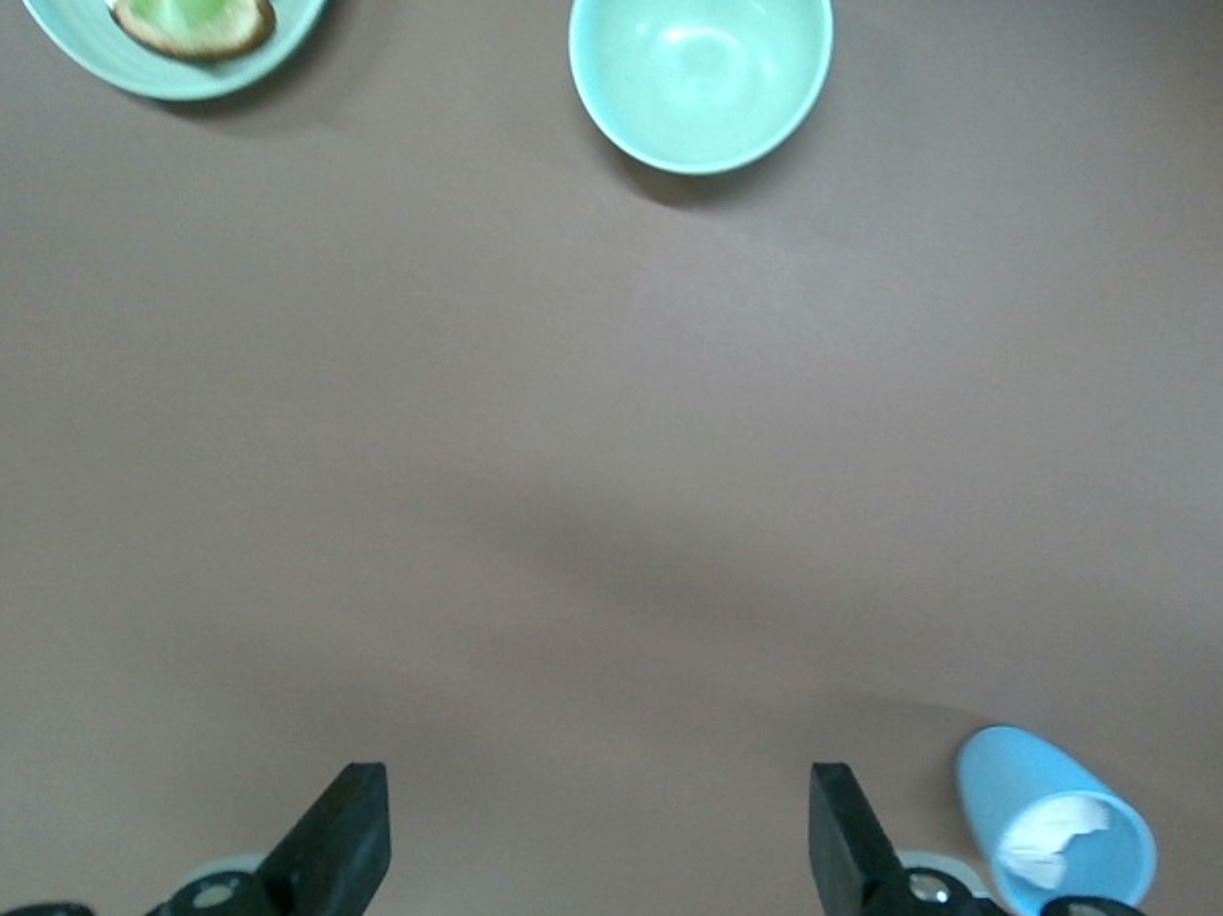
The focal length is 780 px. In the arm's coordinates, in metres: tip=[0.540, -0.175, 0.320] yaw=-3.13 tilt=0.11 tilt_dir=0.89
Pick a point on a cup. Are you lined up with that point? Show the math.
Cup: pixel (1055, 834)
Going straight down, the gripper lands at: (670, 499)
Gap right in the picture: about 0.226 m
Gap up in the picture: about -0.192 m
Picture right, in the arm's axes = (cos(yaw), sin(yaw)) = (cos(-3.13), sin(-3.13)) = (-1.000, -0.012)
Picture up, in the arm's axes = (-sin(yaw), cos(yaw)) = (0.012, -1.000)
Move = gap right * picture right + gap up * picture up = 0.226 * (-1.000, -0.012) + (-0.192) * (0.012, -1.000) = (-0.228, 0.189) m
Goal = tip + move = (0.540, -0.175) + (-0.228, 0.189) = (0.312, 0.014) m
Distance to move = sqrt((-0.228)^2 + 0.189^2) = 0.296 m
Lined up (within 0.02 m)? 0.296 >= 0.02, so no
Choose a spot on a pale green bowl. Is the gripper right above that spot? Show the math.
Pale green bowl: pixel (693, 85)
Going straight down, the gripper lands at: (670, 499)
Gap right in the picture: about 0.017 m
Gap up in the picture: about 0.239 m
Picture right, in the arm's axes = (cos(yaw), sin(yaw)) = (cos(-3.13), sin(-3.13)) = (-1.000, -0.012)
Picture up, in the arm's axes = (-sin(yaw), cos(yaw)) = (0.012, -1.000)
Move = gap right * picture right + gap up * picture up = 0.017 * (-1.000, -0.012) + 0.239 * (0.012, -1.000) = (-0.014, -0.239) m
Goal = tip + move = (0.540, -0.175) + (-0.014, -0.239) = (0.526, -0.414) m
Distance to move = sqrt((-0.014)^2 + (-0.239)^2) = 0.239 m
Lined up (within 0.02 m)? 0.239 >= 0.02, so no
